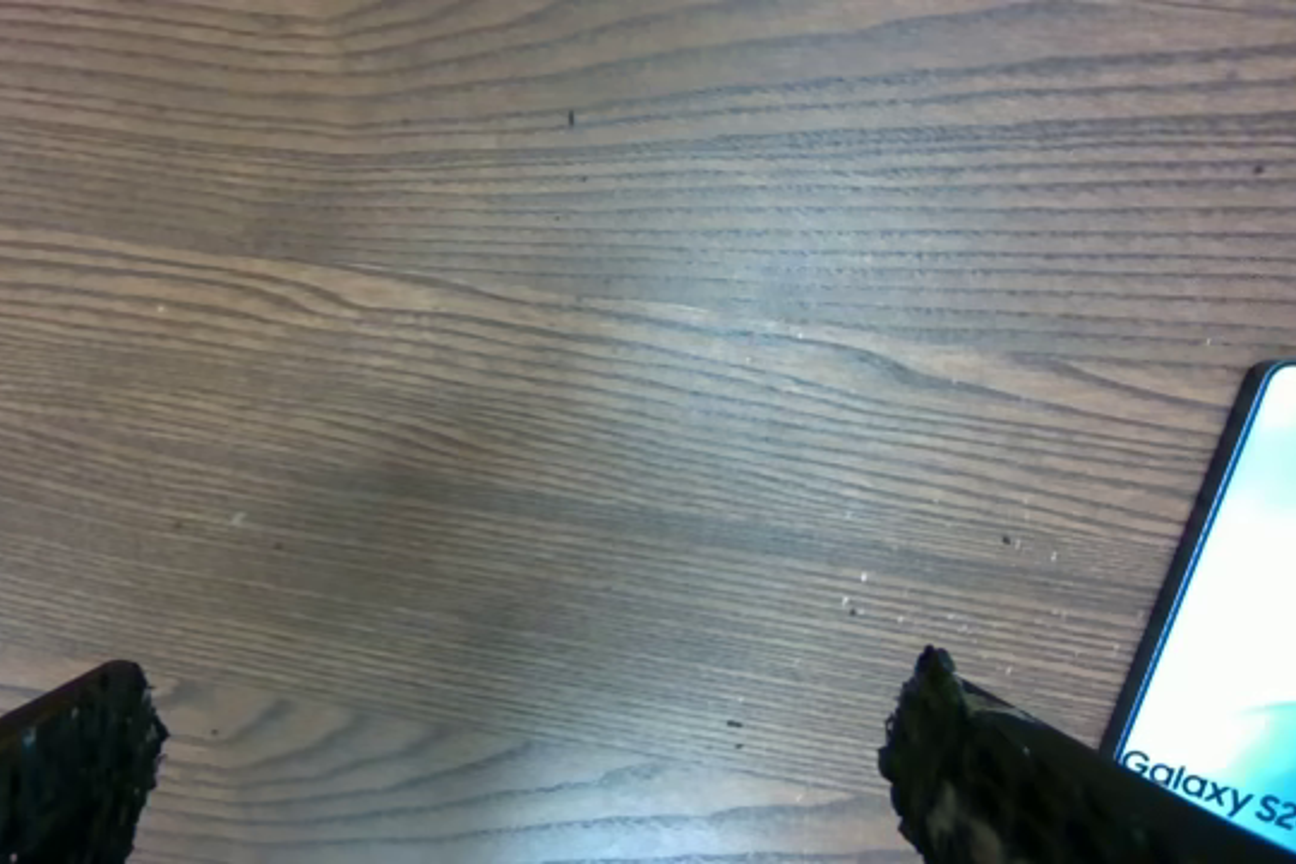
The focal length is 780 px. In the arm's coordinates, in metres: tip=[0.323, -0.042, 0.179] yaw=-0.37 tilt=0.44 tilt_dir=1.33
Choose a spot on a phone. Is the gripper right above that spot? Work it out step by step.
Phone: pixel (1203, 730)
Spot straight below the gripper: (567, 516)
Offset right in the picture ≈ 0.217 m
Offset up in the picture ≈ -0.068 m
Picture right, in the arm's axes = (cos(yaw), sin(yaw)) = (cos(-0.37), sin(-0.37)) = (0.932, -0.362)
Picture up, in the arm's axes = (-sin(yaw), cos(yaw)) = (0.362, 0.932)
Move = offset right · picture right + offset up · picture up = 0.217 · (0.932, -0.362) + (-0.068) · (0.362, 0.932) = (0.178, -0.142) m
Target = tip + move = (0.323, -0.042) + (0.178, -0.142) = (0.501, -0.184) m
Distance to move = √(0.178² + (-0.142)²) = 0.228 m
Lined up (within 0.02 m)? 0.228 ≥ 0.02, so no
